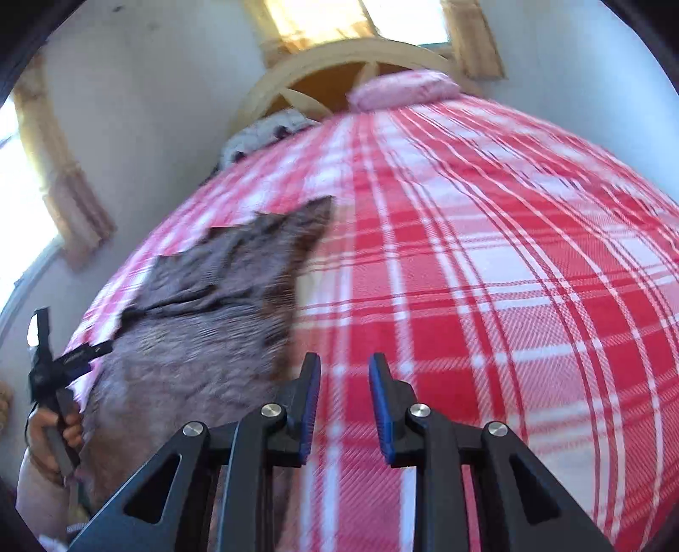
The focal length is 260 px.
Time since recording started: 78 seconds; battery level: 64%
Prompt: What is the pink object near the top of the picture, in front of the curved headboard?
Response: It is a pillow.

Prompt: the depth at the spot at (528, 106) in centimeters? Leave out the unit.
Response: 110.8

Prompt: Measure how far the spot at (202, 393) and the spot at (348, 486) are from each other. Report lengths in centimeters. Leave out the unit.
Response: 14.6

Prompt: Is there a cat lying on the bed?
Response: No, there isn't.

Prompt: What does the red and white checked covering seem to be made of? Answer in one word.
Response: Fabric

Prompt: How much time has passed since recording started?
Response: 78 seconds

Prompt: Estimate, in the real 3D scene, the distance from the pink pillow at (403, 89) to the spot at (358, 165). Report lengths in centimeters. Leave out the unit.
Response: 90.8

